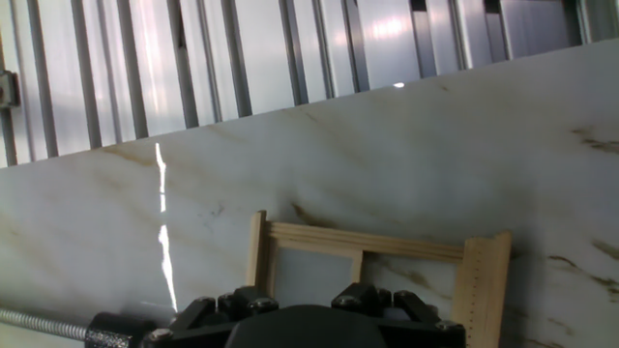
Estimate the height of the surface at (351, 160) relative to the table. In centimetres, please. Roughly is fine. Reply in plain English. Its height is 0 cm.
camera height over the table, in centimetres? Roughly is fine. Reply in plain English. It's 27 cm up.
